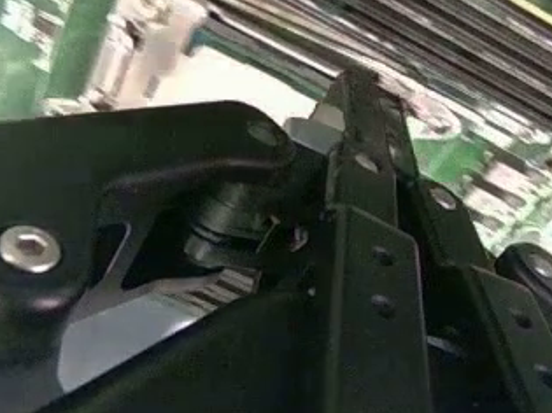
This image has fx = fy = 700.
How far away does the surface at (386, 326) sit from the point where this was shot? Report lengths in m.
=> 0.080 metres from the camera.
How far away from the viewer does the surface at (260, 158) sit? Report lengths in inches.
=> Estimated at 4.2 inches.
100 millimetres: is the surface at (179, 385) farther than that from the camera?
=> Nope
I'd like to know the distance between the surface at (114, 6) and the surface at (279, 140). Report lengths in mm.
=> Approximately 86 millimetres.
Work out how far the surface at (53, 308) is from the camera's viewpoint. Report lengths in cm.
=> It's 7.0 centimetres away.
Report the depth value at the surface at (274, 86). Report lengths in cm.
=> Roughly 17.9 centimetres from the viewpoint.
